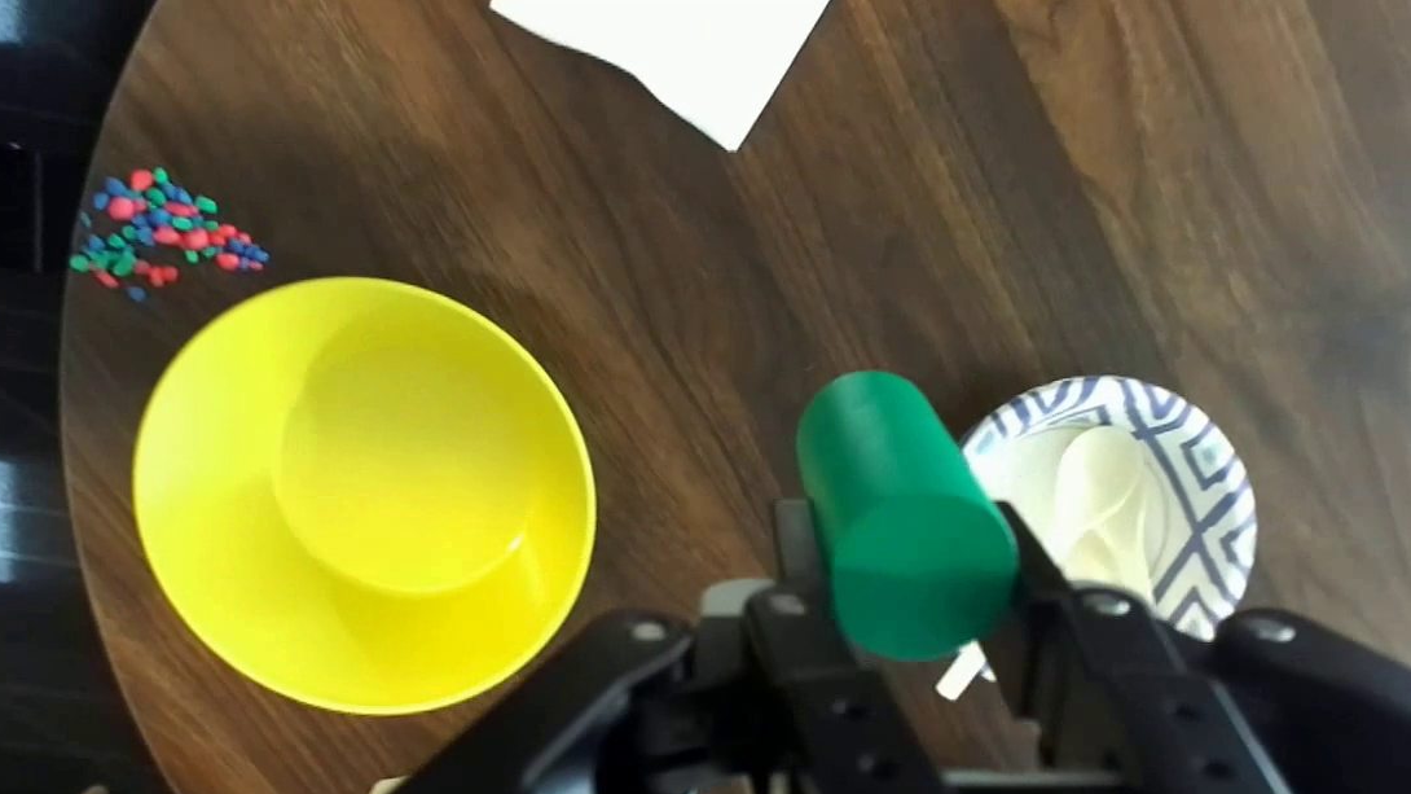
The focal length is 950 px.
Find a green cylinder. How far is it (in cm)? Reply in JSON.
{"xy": [886, 444], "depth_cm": 15.4}
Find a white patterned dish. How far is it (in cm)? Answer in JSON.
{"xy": [1216, 517], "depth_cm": 43.6}
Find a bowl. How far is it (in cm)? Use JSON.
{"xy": [400, 466], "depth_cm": 43.1}
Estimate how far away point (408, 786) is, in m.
0.09
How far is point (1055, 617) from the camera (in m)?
0.13
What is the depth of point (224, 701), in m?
0.46
